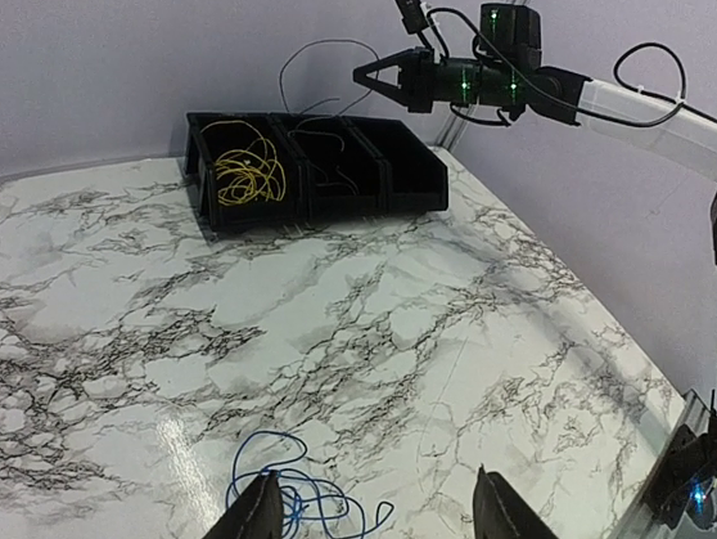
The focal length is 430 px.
(1) Report the depth value at the point at column 494, row 84. Tell me briefly.
Solution: 0.450 m from the camera.
(2) How much distance separates the camera from the point at column 266, row 299? Tell me briefly.
Solution: Its depth is about 0.451 m.
(3) Give the depth of the point at column 171, row 17 relative to the camera. Tell me briefly.
Solution: Roughly 0.450 m from the viewpoint.
(4) Please verify whether the lens is less than 1.6 m from the point at column 407, row 188. Reply YES or NO.
Solution: YES
(5) Estimate the distance from the camera to the point at column 347, row 157. Tell me briefly.
Solution: 0.622 m.
